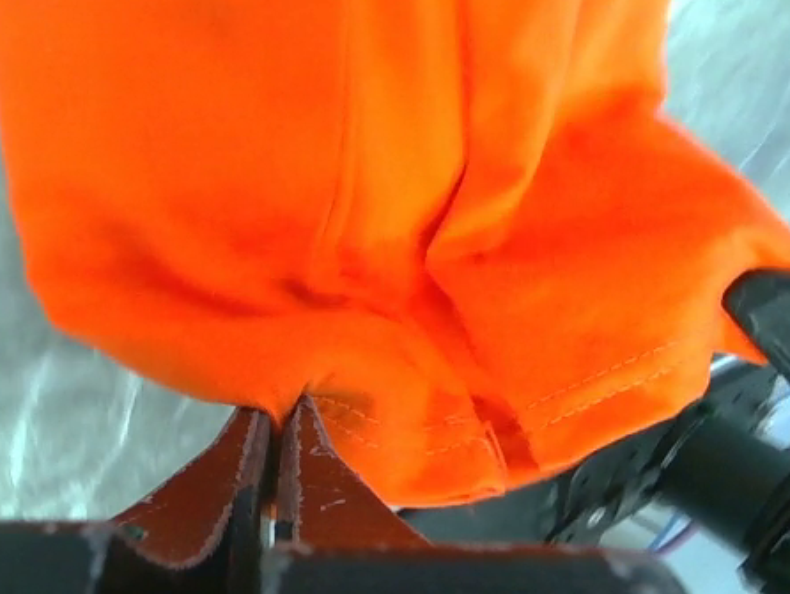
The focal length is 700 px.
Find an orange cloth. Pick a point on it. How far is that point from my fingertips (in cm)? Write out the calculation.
Where the fingertips would meet: at (283, 408), depth ≈ 14.9 cm
Orange cloth: at (342, 148), depth ≈ 18.5 cm
Ahead = object depth - fingertip depth = 18.5 - 14.9 = 3.6 cm
Right of the fingertips ≈ 1.4 cm
Down from the fingertips ≈ -6.5 cm
Total distance = sqrt(ahead^2 + right^2 + down^2) = sqrt(3.6^2 + 1.4^2 + (-6.5)^2) = 7.6 cm
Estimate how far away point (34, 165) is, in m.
0.153
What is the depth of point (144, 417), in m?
0.205
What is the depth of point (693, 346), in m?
0.180
